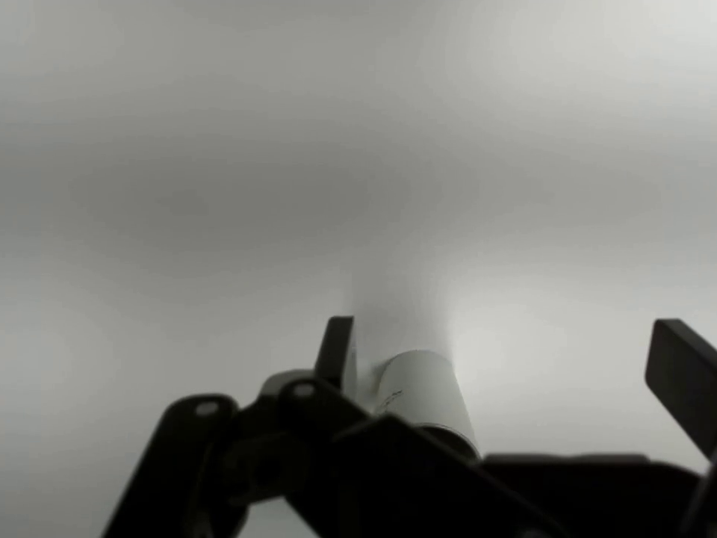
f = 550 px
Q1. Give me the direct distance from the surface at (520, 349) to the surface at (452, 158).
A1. Approx. 178 mm

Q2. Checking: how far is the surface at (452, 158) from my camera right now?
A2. Approx. 425 mm

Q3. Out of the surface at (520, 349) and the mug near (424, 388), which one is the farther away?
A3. The surface at (520, 349)

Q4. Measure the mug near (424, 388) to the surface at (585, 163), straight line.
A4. Approx. 215 mm

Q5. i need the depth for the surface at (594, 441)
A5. Approx. 497 mm

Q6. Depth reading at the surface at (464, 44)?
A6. Approx. 398 mm

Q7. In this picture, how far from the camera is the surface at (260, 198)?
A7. Approx. 448 mm

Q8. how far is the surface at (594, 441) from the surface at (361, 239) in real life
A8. Approx. 290 mm

